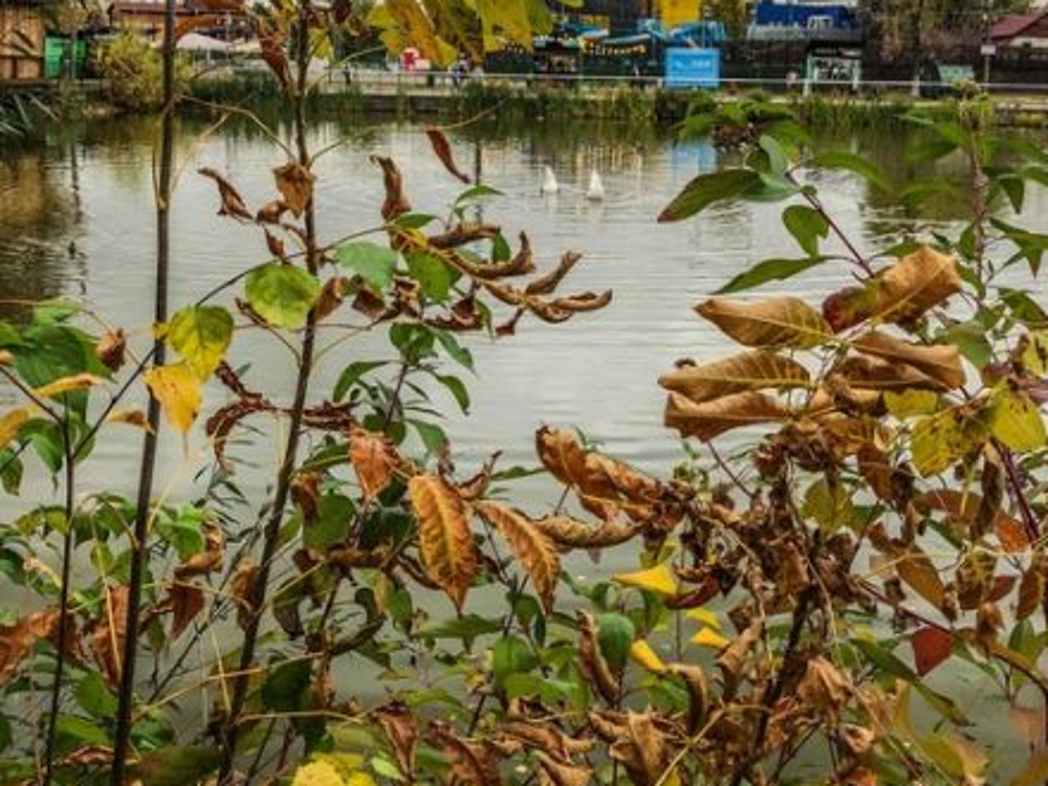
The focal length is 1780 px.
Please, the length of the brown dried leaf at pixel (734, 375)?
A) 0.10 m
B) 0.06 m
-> A) 0.10 m
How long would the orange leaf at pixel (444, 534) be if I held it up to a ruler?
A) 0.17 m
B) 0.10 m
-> B) 0.10 m
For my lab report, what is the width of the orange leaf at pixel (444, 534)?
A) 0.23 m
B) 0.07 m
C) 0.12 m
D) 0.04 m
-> D) 0.04 m
